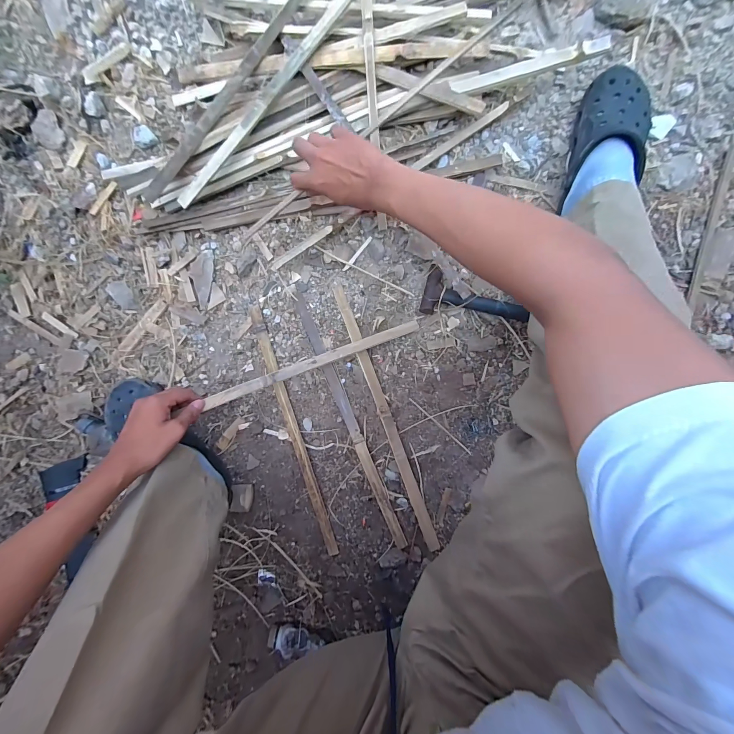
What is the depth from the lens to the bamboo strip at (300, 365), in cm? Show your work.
Edges: (204, 405), (418, 323)
True size across the line of sight ≈ 39.2 cm
Size in the image = √((418 − 204)² + (405 − 323)²) = 229 px
Focal length ≈ 320 px
Distance from the camera = focal length × true size ÷ size in the image = 320 × 39.2 ÷ 229 = 54.8 cm
